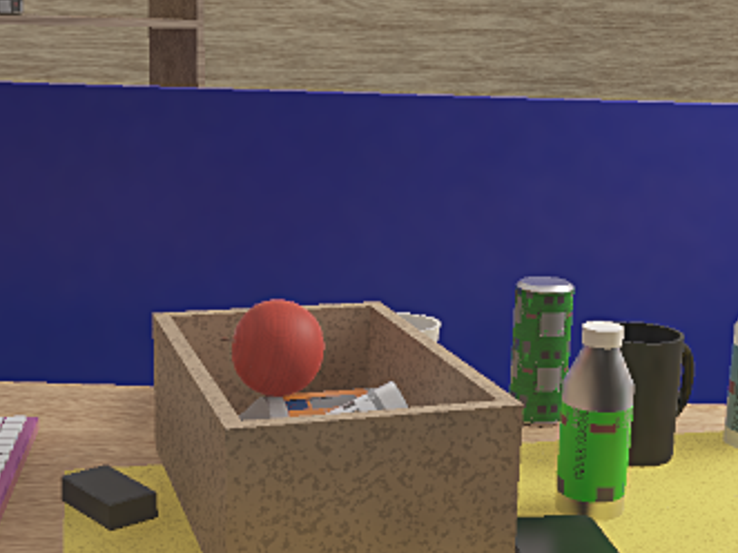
The camera is separated from point (447, 400) by 90.1 cm.
Of the pair the block seen at (110, 498) and the can seen at (540, 346), the one farther out is the can.
Point (447, 371) sits 89.9 cm from the camera.
